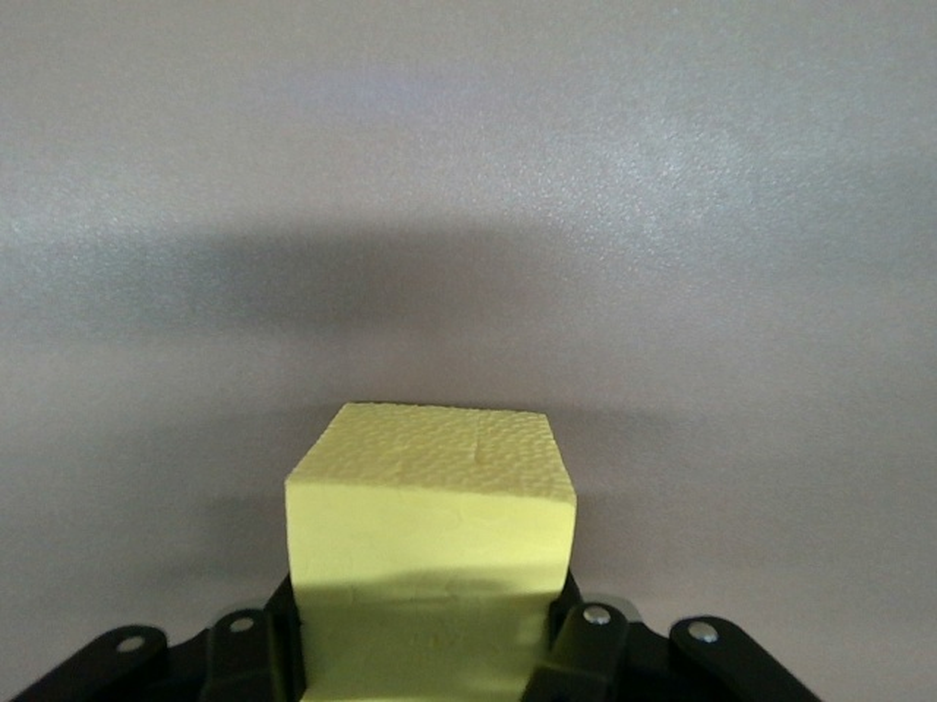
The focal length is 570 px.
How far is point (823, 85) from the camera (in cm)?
14.7
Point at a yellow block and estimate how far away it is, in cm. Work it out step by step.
Location: (431, 515)
Opposite edges: (288, 551), (568, 554)
Apparent size = √((568 − 288)² + (554 − 551)²) = 280 px
Physical size ≈ 5.7 cm
Depth = focal length × physical size ÷ apparent size = 570 × 5.7 ÷ 280 = 11.6 cm
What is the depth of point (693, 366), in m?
0.16
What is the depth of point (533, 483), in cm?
12.0
